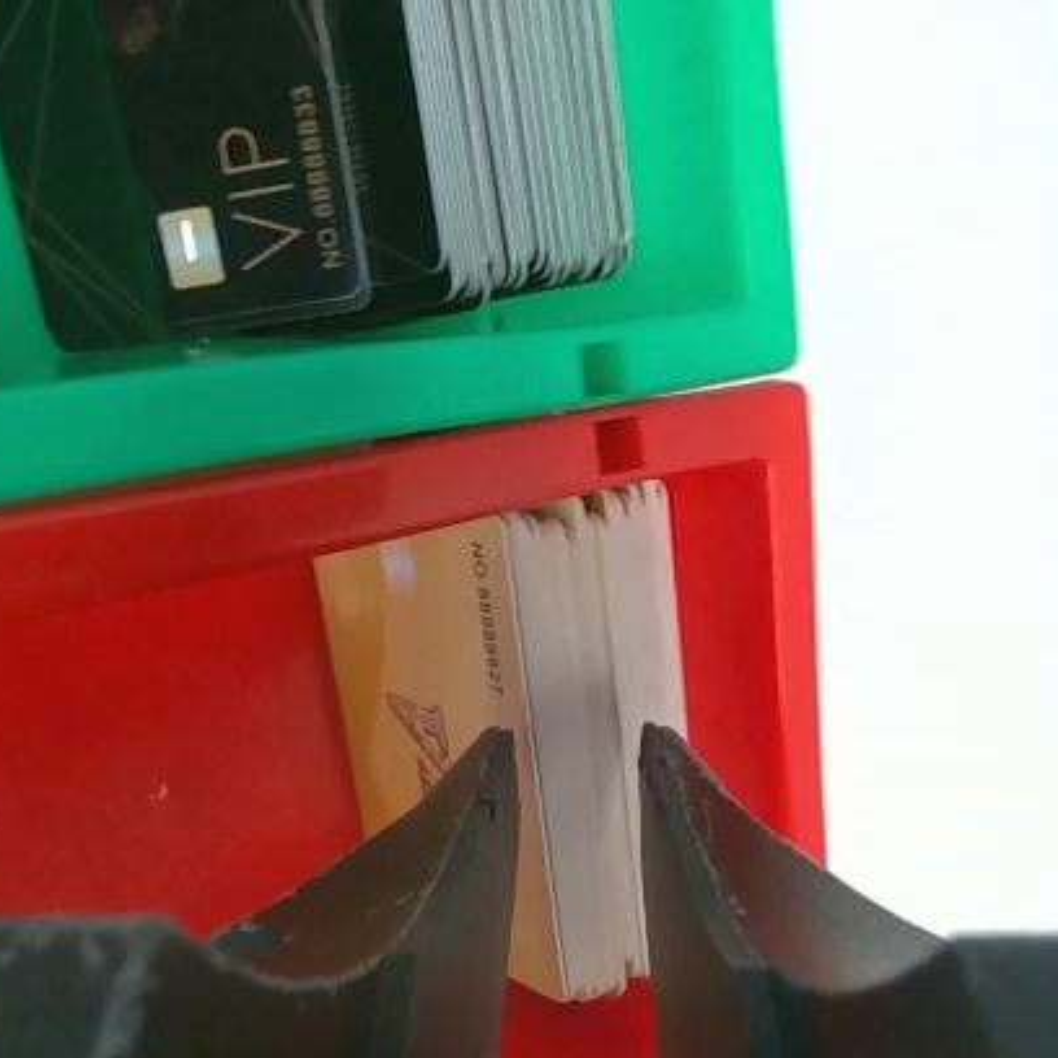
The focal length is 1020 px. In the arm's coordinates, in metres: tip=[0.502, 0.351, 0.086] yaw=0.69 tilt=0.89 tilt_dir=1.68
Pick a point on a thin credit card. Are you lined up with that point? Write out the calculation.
Thin credit card: pixel (229, 92)
Going straight down, the gripper lands at: (541, 739)
Error right in the image ≈ -0.035 m
Error up in the image ≈ 0.094 m
Image right, in the arm's axes = (cos(yaw), sin(yaw)) = (cos(0.69), sin(0.69)) = (0.771, 0.637)
Image up, in the arm's axes = (-sin(yaw), cos(yaw)) = (-0.637, 0.771)
Move = error right × image right + error up × image up = -0.035 × (0.771, 0.637) + 0.094 × (-0.637, 0.771) = (-0.087, 0.050) m
Target = tip + move = (0.502, 0.351) + (-0.087, 0.050) = (0.415, 0.401) m
Length of the move = √((-0.087)² + 0.050²) = 0.100 m
Lined up (within 0.02 m)? 0.100 ≥ 0.02, so no
